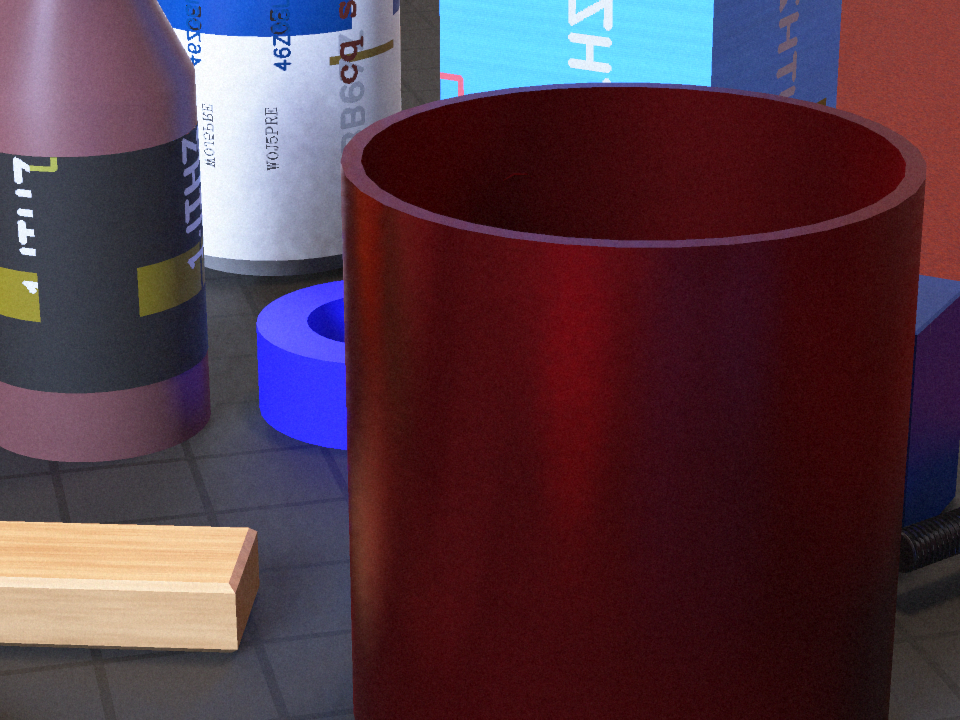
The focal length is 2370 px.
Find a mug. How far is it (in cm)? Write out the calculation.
Pixel: (627, 404)
Edges: (346, 401), (909, 401)
Size in the image = 909 - 346 = 563 px
Real size ≈ 8.3 cm
Depth = focal length · real size / size in the image = 2370 · 8.3 / 563 = 34.9 cm
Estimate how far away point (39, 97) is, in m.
0.451
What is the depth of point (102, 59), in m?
0.453
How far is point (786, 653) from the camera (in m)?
0.341
